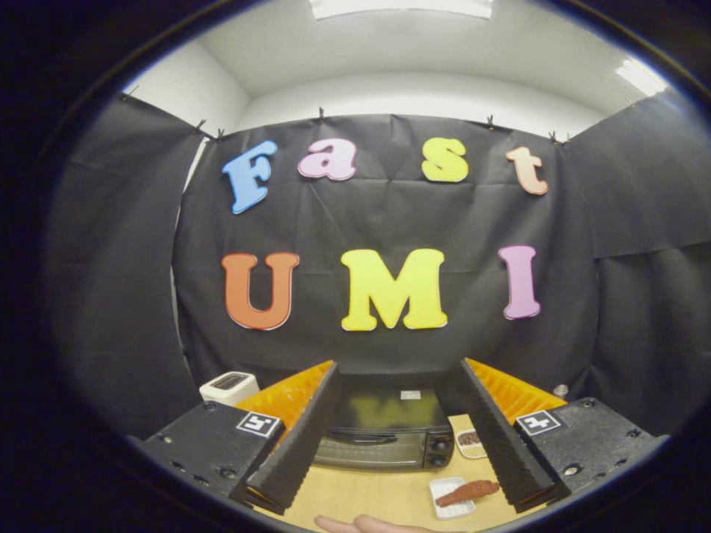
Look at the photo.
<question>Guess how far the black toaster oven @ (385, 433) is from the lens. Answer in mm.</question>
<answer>Around 351 mm.</answer>
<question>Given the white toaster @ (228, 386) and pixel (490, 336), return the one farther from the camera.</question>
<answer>Pixel (490, 336).</answer>
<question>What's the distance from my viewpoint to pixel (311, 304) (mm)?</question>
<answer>Roughly 782 mm.</answer>
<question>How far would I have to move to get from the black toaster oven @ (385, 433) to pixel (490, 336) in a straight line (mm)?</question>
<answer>Estimated: 552 mm.</answer>
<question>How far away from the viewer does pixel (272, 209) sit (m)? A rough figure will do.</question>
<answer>Looks like 0.84 m.</answer>
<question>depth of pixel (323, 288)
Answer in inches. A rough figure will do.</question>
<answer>The depth is 31 in.</answer>
